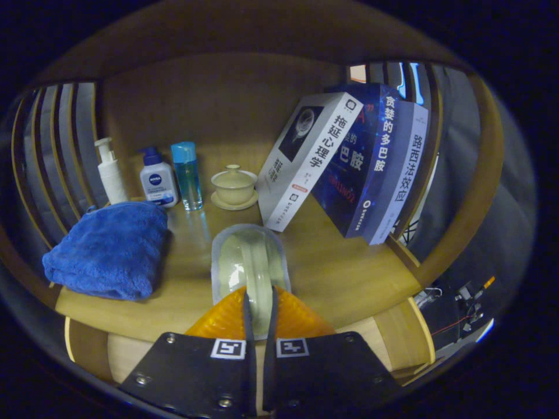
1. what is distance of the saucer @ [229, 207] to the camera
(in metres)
About 0.317 metres.
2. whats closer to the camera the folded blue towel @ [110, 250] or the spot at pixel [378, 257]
The nearer one is the folded blue towel @ [110, 250].
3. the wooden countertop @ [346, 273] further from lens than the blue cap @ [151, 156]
no
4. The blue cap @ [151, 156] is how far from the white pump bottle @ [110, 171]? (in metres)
0.090 metres
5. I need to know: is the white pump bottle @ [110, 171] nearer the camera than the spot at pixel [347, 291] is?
no
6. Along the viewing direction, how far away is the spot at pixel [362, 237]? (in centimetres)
It's 28.8 centimetres away.
